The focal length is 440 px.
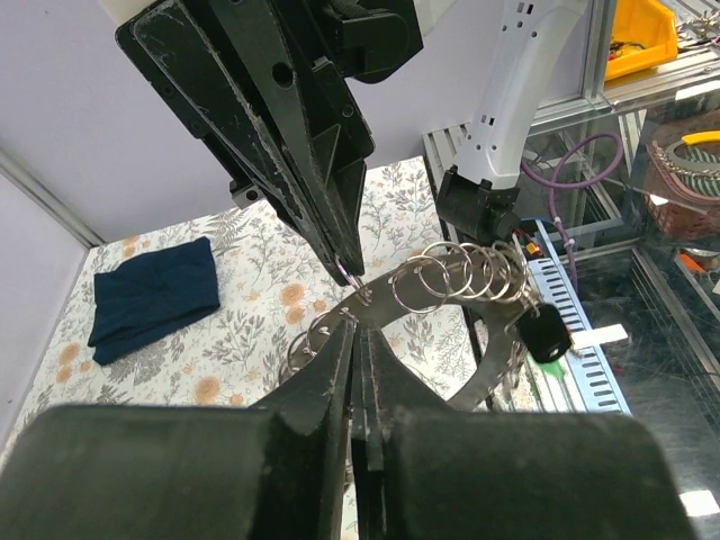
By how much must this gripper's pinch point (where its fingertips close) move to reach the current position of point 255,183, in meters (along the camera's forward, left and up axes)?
(0.062, 0.048, 0.063)

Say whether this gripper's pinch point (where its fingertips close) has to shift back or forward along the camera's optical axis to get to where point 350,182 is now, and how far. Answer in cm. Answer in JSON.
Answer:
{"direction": "forward", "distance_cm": 5.8}

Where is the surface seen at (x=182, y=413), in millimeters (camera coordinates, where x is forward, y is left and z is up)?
(33, 14, -11)

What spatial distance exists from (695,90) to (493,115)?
1.620 feet

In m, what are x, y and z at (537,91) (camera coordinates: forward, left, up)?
(0.437, -0.176, 0.186)

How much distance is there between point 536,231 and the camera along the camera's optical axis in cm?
62.1

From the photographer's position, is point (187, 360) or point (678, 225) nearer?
point (678, 225)

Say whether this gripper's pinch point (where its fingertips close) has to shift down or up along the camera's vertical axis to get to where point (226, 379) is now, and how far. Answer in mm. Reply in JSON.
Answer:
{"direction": "down", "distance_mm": 126}

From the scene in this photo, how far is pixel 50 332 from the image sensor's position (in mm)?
784

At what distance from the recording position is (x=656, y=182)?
0.613 metres

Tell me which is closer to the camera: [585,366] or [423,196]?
[585,366]

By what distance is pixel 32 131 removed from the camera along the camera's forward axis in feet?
2.455

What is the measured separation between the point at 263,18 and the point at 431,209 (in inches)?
21.99

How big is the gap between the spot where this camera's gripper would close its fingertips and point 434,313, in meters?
0.446

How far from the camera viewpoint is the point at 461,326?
1.835 ft

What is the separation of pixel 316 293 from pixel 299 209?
500 mm

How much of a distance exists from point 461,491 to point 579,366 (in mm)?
523

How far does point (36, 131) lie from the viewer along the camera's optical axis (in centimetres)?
74.9

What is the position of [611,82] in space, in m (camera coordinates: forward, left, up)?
(0.759, -0.436, 0.339)

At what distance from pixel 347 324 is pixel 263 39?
11.0cm

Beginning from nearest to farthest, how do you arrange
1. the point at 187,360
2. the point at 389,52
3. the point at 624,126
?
the point at 389,52
the point at 187,360
the point at 624,126

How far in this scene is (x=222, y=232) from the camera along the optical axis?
0.812 m

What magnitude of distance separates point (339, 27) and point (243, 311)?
502mm

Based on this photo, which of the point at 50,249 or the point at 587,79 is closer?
the point at 587,79

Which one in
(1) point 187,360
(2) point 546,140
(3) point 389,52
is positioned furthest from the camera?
(2) point 546,140

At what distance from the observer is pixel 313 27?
195 millimetres

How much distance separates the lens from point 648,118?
695 millimetres
